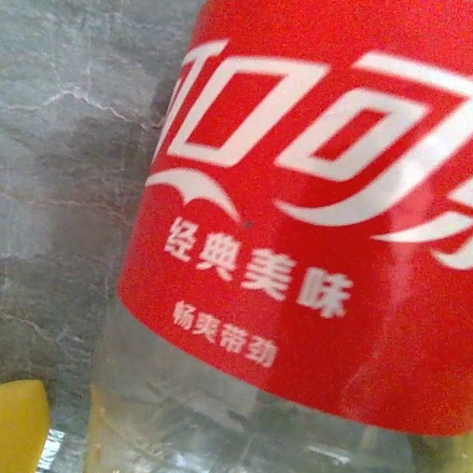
- sideways move to the red label located at (343, 202): Right: 0.6 inches.
- the red label located at (343, 202) vertical displacement from TCP boresight, wrist camera: Up: 2.1 inches.
